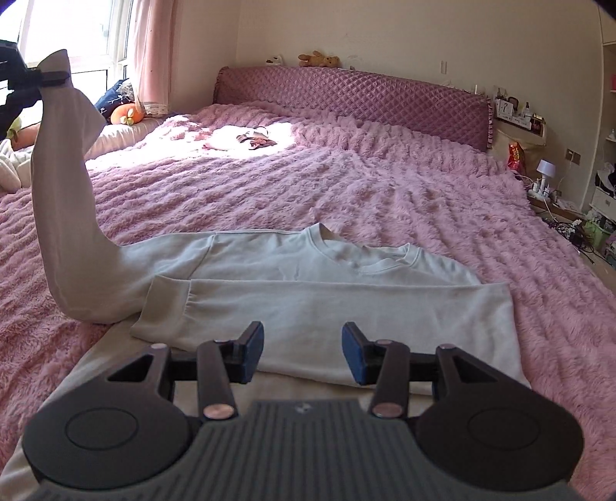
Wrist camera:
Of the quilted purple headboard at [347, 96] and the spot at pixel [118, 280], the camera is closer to the spot at pixel [118, 280].
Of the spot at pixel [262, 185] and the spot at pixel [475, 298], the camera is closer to the spot at pixel [475, 298].
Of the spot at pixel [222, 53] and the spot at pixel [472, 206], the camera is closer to the spot at pixel [472, 206].
